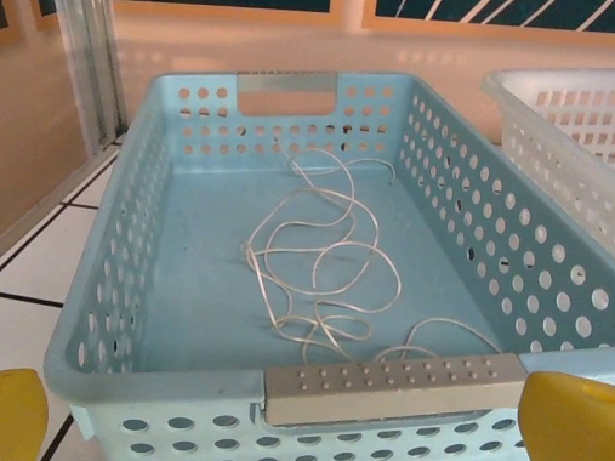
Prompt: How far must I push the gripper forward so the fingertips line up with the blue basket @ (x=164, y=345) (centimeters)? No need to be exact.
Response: 12

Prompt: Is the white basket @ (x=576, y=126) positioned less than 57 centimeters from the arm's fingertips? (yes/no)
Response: Yes.

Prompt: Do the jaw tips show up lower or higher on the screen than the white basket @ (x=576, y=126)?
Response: Lower.

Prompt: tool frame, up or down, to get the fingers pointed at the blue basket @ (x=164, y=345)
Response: down

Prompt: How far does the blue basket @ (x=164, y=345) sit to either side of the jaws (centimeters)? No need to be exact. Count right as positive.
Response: -6

